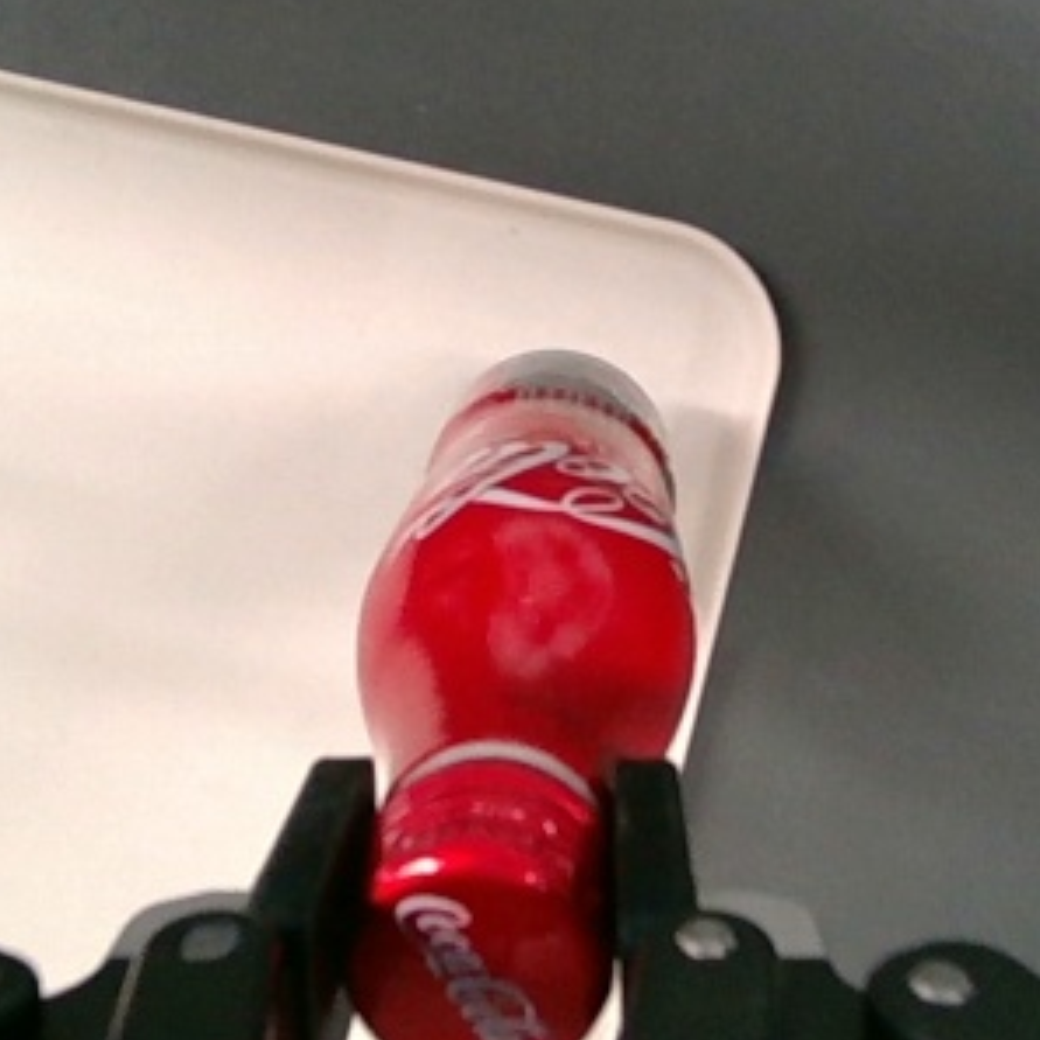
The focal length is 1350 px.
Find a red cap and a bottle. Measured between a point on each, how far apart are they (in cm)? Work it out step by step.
Red cap: at (484, 950), depth ≈ 12.9 cm
Bottle: at (523, 635), depth ≈ 17.3 cm
Gap across the image ≈ 2.2 cm
Depth gap = 17.3 − 12.9 = 4.4 cm
Total distance = √(gap across the image² + depth gap²) = √(2.2² + 4.4²) = 4.9 cm
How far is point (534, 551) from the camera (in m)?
0.18
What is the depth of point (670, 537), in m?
0.20
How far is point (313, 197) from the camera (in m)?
0.38
